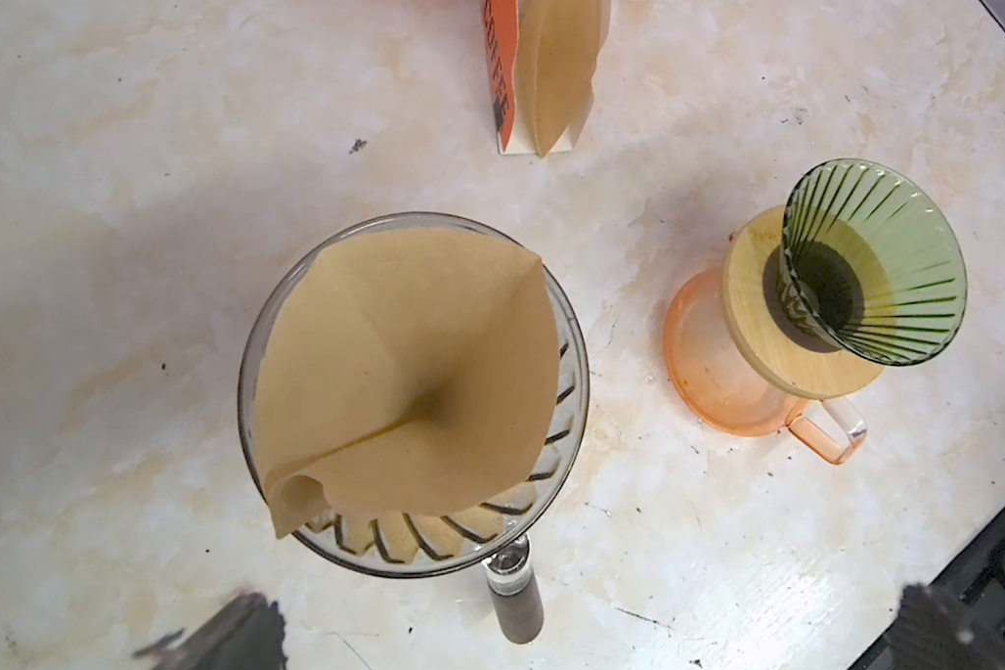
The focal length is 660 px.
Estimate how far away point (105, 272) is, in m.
0.367
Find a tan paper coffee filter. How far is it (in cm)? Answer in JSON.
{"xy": [407, 384], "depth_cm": 26.3}
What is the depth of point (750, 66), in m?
0.527
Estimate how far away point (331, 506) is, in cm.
17.9
